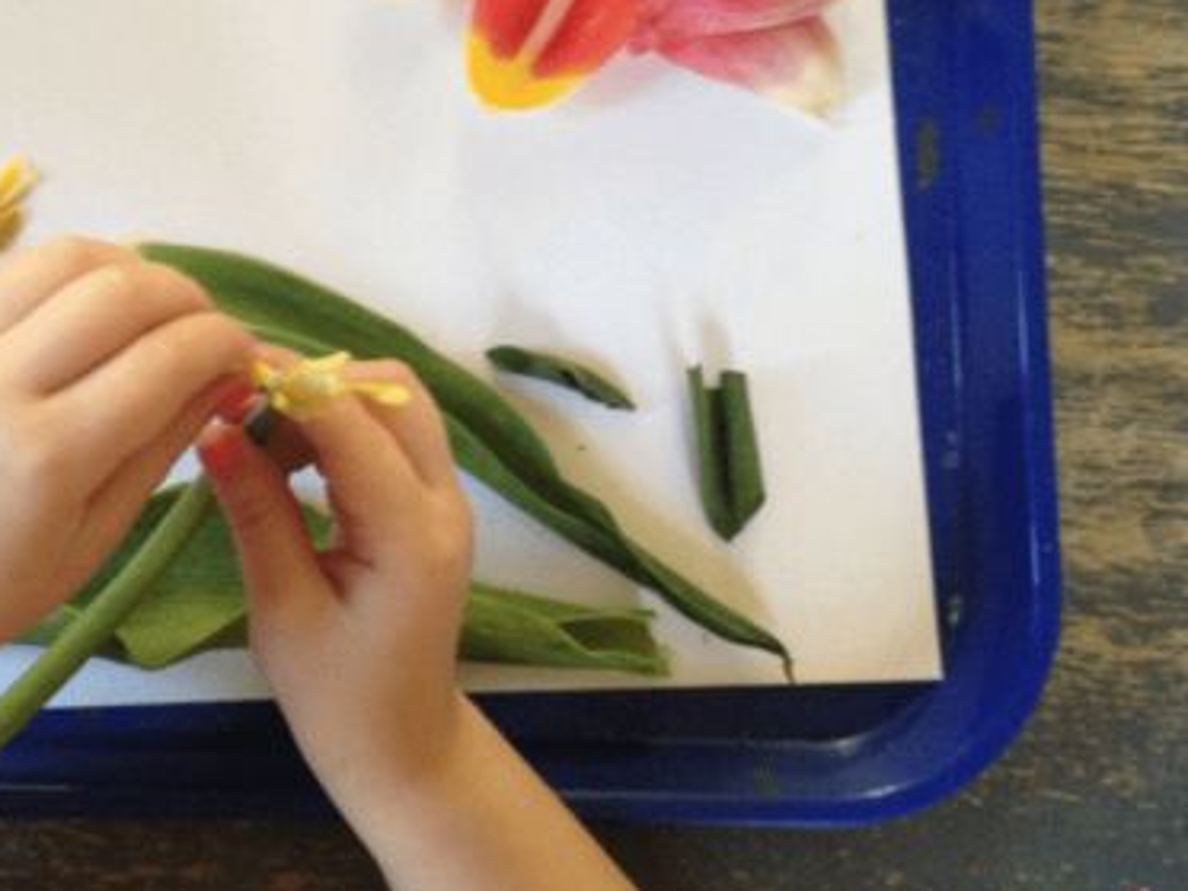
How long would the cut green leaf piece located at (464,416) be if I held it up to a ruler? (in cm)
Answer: 16.7
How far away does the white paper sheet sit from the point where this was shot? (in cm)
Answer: 61.7
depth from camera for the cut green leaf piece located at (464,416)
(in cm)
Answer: 60.3
